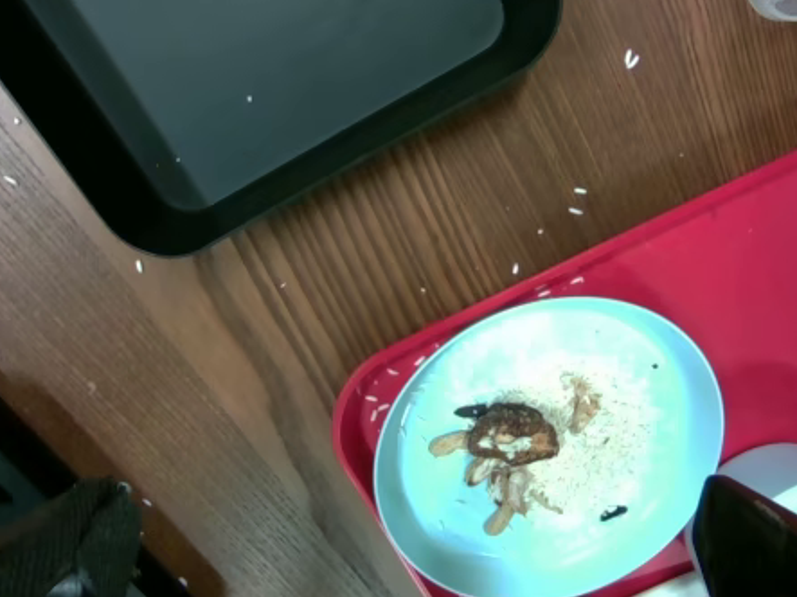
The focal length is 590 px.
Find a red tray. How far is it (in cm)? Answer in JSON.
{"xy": [794, 261], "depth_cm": 30.2}
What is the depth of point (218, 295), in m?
0.272
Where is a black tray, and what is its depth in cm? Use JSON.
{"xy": [177, 202], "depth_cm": 25.2}
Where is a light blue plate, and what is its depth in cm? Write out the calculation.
Pixel: (526, 567)
Endpoints: (378, 451), (718, 451)
Size in pixels = 718 − 378 = 340 px
Physical size ≈ 18.2 cm
Distance = focal length × physical size ÷ size in pixels = 590 × 18.2 ÷ 340 = 31.6 cm
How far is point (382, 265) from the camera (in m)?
0.277
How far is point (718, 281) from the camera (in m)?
0.299
